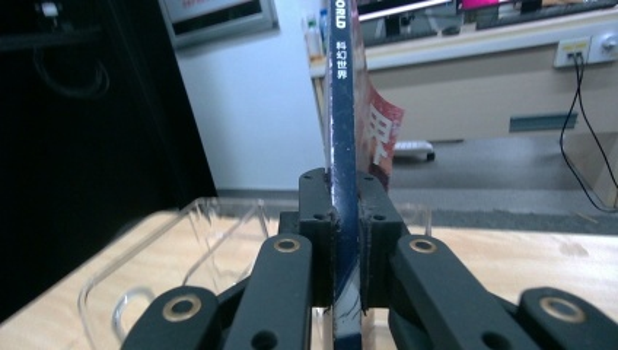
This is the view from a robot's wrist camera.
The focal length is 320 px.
camera distance: the organizer at (181, 247) less than point (197, 295)? Reply YES or NO.
Answer: NO.
What distance is point (25, 266) from the camera at? Measure in m. Tell me briefly.
Answer: It's 1.23 m away.
In the actual world, the organizer at (181, 247) is how far from point (197, 295)? Measure in m. Tell me briefly.
Answer: Best guess: 0.29 m.
point (111, 136) or point (48, 242) nearer to camera
Tell me briefly.
Answer: Point (48, 242) sits closer.
What's the depth to point (572, 136)? Measure in m. Tell me briefly.
Answer: Maybe 1.40 m.
What distance is point (59, 218) from the camera at? Measure in m. Tell me briefly.
Answer: 1.33 m or so.
How far apart are point (572, 136) and point (25, 266) in real space, point to point? Measure in m. Tell me briefly.
Answer: Somewhere around 2.34 m.
Report the point-to-point distance between point (37, 238) and point (48, 242). Measure in m. Tell me briefly.
Answer: approx 0.05 m
